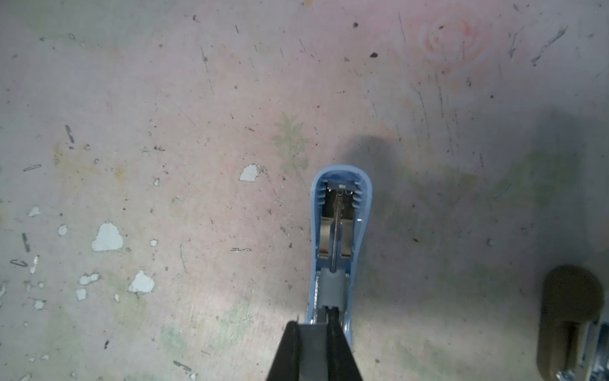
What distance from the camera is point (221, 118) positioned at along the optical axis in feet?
0.48

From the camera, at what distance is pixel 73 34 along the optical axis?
15.9 centimetres

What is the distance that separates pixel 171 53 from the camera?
152 mm

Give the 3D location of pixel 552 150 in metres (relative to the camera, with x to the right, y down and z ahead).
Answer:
(0.142, -0.022, 0.127)

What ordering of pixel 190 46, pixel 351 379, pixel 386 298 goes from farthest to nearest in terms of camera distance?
pixel 190 46
pixel 386 298
pixel 351 379

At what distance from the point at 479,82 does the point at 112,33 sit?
9.10 inches

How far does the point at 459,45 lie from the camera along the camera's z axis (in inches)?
5.34

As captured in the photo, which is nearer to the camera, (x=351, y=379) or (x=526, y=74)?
(x=351, y=379)

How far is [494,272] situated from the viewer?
0.12m

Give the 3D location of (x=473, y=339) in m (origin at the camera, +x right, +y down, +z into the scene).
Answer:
(0.097, 0.080, 0.123)

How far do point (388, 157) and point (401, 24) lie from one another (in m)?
0.08

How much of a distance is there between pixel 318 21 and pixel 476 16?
0.09 metres

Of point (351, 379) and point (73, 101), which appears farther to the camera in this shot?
point (73, 101)

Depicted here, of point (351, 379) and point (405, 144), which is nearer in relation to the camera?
point (351, 379)

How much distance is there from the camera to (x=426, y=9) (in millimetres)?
139

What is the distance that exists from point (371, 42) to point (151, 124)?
146mm

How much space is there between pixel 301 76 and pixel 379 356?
0.16m

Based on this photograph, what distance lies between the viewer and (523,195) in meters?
0.13

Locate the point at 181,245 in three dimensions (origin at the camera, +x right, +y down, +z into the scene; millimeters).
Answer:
(-77, 33, 142)

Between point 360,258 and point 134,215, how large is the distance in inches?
5.68

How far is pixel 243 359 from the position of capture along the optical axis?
0.439 ft

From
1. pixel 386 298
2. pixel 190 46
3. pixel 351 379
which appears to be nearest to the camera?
pixel 351 379

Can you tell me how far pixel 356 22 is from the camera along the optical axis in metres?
0.14
